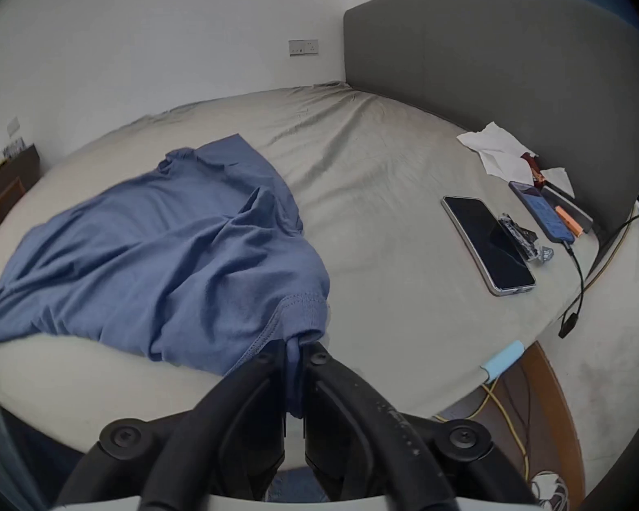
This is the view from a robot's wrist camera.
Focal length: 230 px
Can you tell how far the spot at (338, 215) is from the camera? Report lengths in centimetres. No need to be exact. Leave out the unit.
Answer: 26
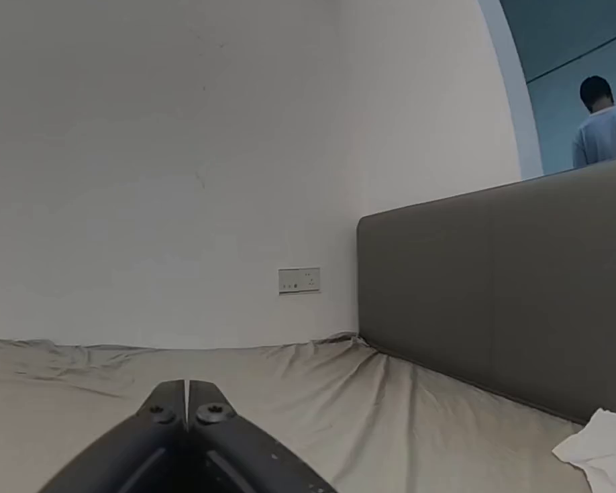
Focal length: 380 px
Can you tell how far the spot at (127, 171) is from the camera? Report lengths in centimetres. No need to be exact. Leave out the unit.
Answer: 130
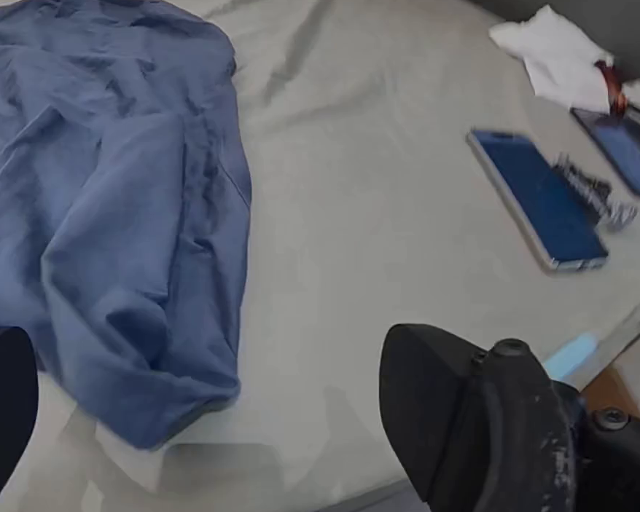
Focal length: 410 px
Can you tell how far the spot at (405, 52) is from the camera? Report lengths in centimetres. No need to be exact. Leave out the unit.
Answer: 47
